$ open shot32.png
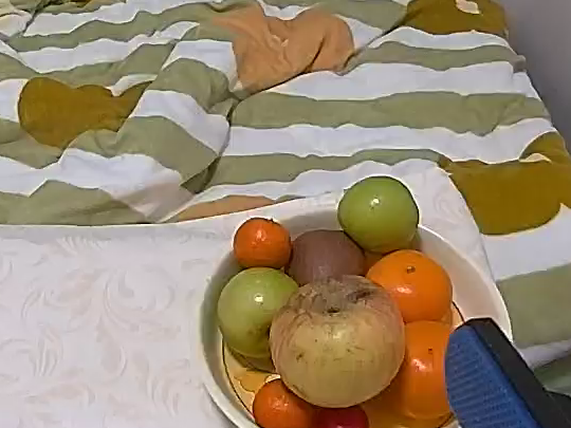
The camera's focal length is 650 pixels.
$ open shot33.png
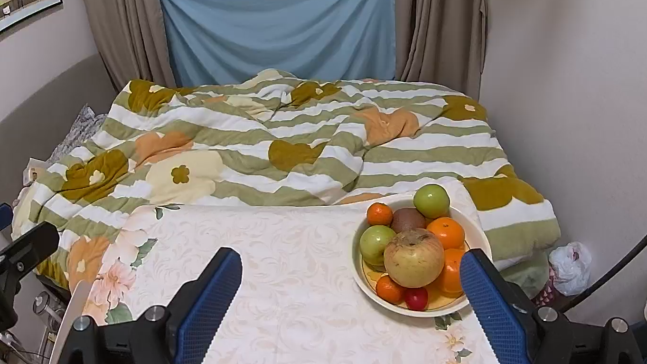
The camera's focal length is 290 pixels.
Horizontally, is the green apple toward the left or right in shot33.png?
right
